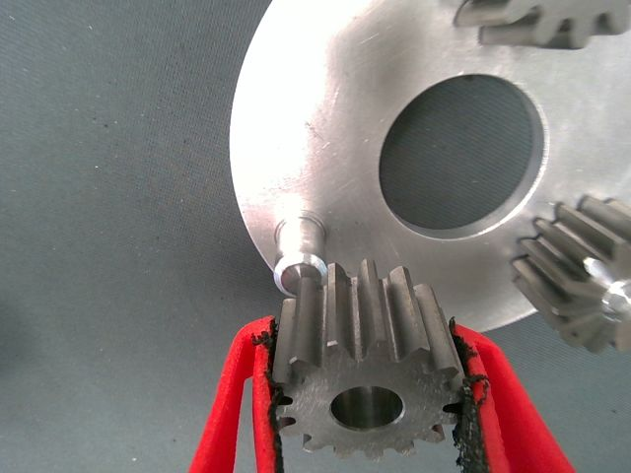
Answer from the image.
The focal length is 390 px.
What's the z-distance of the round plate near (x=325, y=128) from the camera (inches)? About 4.3 inches
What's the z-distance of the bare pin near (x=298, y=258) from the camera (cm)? About 10.9 centimeters
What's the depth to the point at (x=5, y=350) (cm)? About 15.0 centimeters
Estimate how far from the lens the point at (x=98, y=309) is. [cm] About 14.3 centimeters
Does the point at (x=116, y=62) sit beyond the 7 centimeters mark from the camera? Yes
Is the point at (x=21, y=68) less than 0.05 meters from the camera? No
